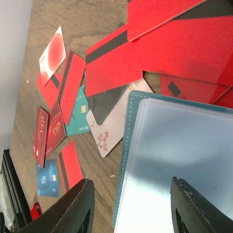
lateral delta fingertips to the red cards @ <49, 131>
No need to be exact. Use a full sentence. With respect to the gripper tips, the lateral displacement of the red cards @ <49, 131> is 12 centimetres left.
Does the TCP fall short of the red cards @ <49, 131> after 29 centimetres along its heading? No
